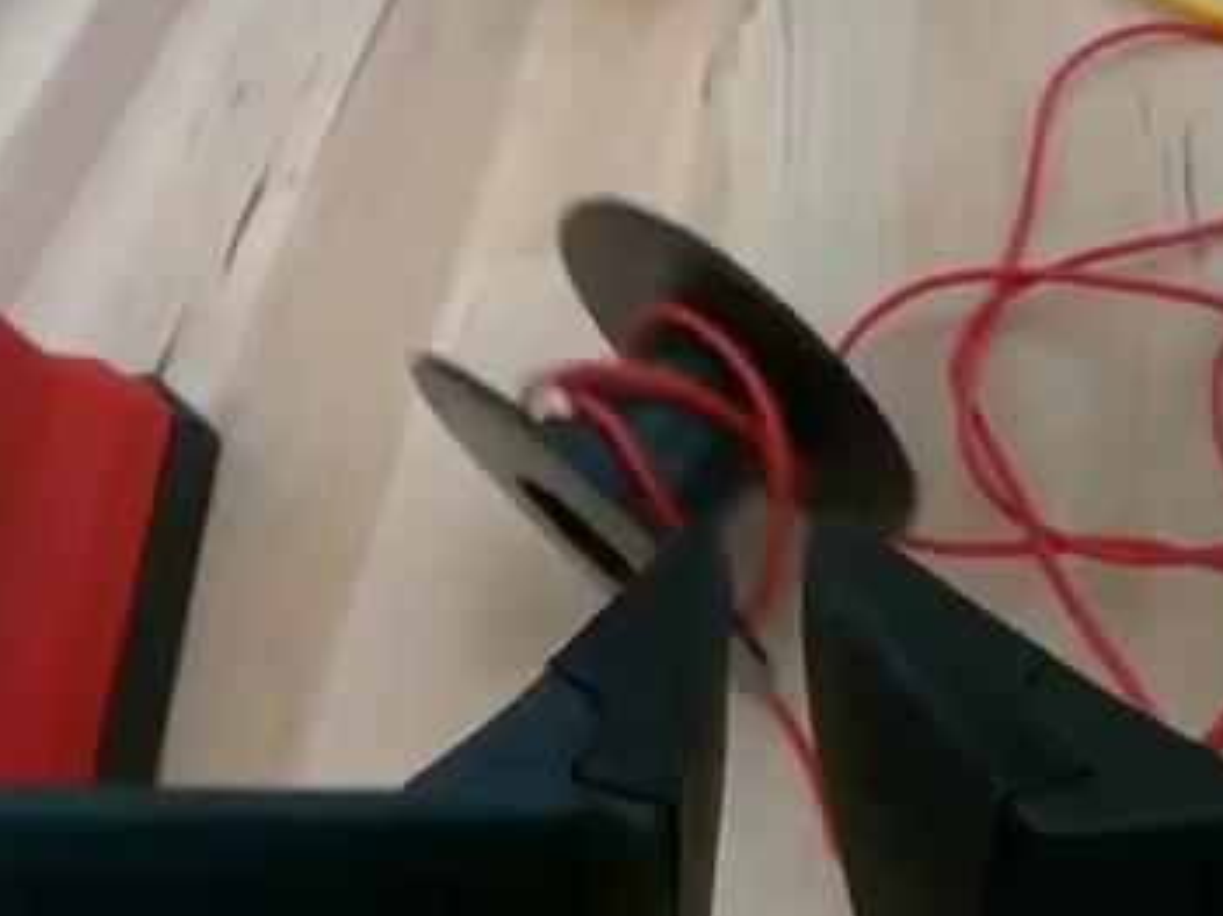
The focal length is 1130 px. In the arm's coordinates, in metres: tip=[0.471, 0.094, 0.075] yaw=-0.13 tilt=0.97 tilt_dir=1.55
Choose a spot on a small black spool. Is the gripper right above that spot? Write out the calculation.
Small black spool: at (674, 426)
Spot straight below the gripper: (814, 790)
Offset right in the image ≈ -0.012 m
Offset up in the image ≈ 0.034 m
Image right, in the arm's axes = (cos(yaw), sin(yaw)) = (cos(-0.13), sin(-0.13)) = (0.992, -0.130)
Image up, in the arm's axes = (-sin(yaw), cos(yaw)) = (0.130, 0.992)
Move = offset right × image right + offset up × image up = -0.012 × (0.992, -0.130) + 0.034 × (0.130, 0.992) = (-0.007, 0.035) m
Goal = tip + move = (0.471, 0.094) + (-0.007, 0.035) = (0.464, 0.129) m
Length of the move = √((-0.007)² + 0.035²) = 0.036 m
Lined up (within 0.02 m)? 0.036 ≥ 0.02, so no
